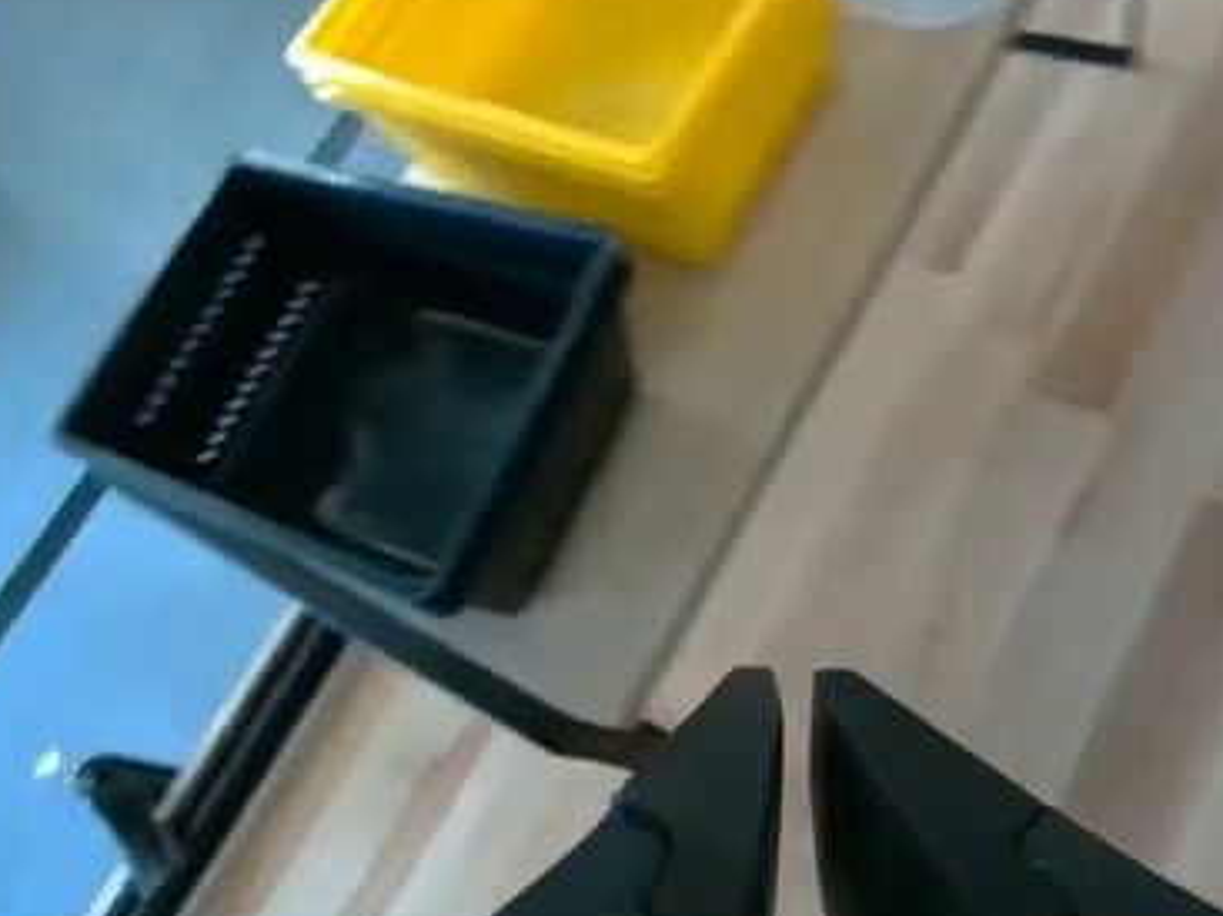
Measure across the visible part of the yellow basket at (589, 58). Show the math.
True span ≈ 16.9 cm
Opposite edges: (315, 91), (817, 91)
Span in the image = 817 − 315 = 502 px
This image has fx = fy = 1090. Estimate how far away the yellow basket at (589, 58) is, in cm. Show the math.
Distance = focal length × true span / span in the image = 1090 × 16.9 / 502 = 36.7 cm
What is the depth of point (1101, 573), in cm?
43.7
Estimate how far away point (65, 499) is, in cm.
188.8
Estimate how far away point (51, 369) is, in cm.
202.3
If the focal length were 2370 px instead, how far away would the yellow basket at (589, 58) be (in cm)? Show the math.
Distance = focal length × true span / span in the image = 2370 × 16.9 / 502 = 79.8 cm
